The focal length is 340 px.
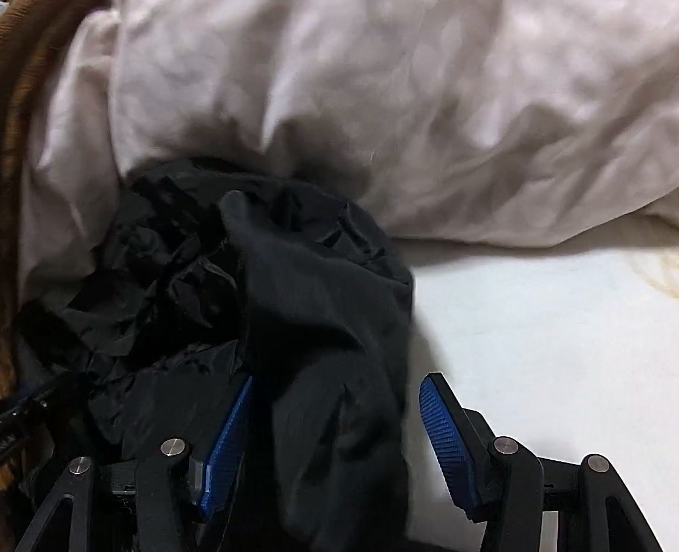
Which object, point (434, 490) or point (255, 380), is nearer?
point (255, 380)

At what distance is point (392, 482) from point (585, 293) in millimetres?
156

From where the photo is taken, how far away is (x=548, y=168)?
13.1cm

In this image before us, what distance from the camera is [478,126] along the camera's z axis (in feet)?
0.410

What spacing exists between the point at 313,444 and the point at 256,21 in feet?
0.558

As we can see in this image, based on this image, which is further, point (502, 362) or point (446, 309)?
point (446, 309)

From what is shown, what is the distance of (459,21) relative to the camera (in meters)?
0.101

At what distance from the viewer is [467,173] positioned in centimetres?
14.6

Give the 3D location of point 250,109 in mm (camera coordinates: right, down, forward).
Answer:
(-41, -77, 138)

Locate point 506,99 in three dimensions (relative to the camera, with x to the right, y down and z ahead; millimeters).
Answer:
(70, -76, 116)

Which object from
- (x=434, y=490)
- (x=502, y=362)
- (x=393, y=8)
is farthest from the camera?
(x=502, y=362)

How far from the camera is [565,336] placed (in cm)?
15.4

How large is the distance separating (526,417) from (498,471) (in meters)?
0.099

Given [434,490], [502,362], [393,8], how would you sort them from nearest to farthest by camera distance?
[393,8], [434,490], [502,362]

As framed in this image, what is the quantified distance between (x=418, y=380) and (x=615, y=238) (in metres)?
0.167

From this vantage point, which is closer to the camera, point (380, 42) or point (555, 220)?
point (380, 42)

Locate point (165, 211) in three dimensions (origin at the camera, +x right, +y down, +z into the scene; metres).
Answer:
(-0.104, -0.040, 0.180)

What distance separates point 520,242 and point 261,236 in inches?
5.77

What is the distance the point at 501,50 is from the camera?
0.347 ft

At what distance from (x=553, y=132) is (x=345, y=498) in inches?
6.61

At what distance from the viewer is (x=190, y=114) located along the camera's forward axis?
147 mm

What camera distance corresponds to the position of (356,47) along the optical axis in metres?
0.113

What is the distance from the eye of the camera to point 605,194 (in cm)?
13.2
